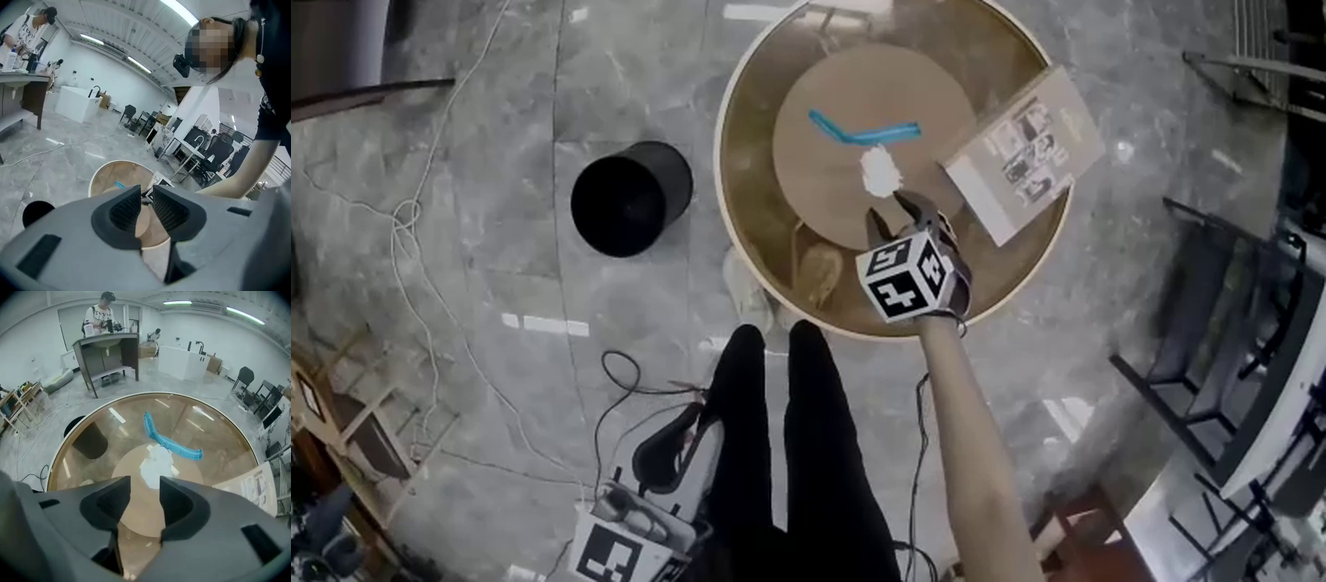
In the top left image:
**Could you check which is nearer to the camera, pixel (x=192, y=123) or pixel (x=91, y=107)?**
pixel (x=91, y=107)

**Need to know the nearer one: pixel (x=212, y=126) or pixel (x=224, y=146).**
pixel (x=224, y=146)

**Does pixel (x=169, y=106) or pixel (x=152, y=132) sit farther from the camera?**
pixel (x=169, y=106)

